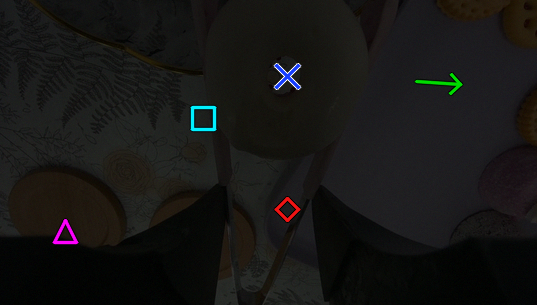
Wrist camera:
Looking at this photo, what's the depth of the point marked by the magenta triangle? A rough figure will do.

I'd estimate 227mm.

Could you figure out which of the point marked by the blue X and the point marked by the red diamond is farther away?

Farther: the point marked by the red diamond

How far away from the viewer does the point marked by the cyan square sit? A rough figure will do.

Depth: 197mm.

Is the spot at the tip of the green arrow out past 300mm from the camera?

No

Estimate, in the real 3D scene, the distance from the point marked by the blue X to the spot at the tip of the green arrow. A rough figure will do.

That's roughly 118mm.

